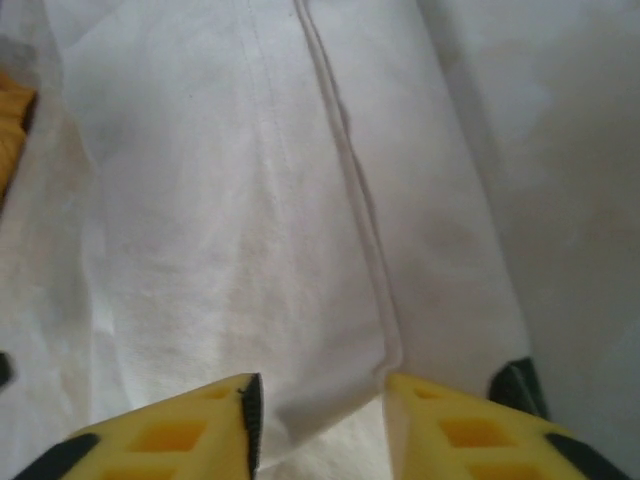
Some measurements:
Prompt: Work out how much farther the spot at (249, 55) lies from the camera than the spot at (354, 420) does. (Unit: mm) Reply in plain English.
Response: I'd say 39 mm.

Prompt: hey which is further back, the spot at (107, 145) or the spot at (38, 212)
Reply in plain English.
Response: The spot at (38, 212) is more distant.

Prompt: For my depth test, please say which of the spot at (221, 432) and the spot at (398, 212) is the farther object. Reply in plain English.
Response: The spot at (398, 212) is further.

Prompt: What's the distance between the spot at (201, 463) and the spot at (249, 55) in mm? Reply in plain English.
Response: About 143 mm.

Prompt: Is the spot at (201, 463) nearer than 42 mm to the camera or not?
Response: no

Prompt: If you measured straight from the spot at (398, 212) to the spot at (38, 212) with a ruler, what would you get in mm? Reply in plain English.
Response: Just about 264 mm.

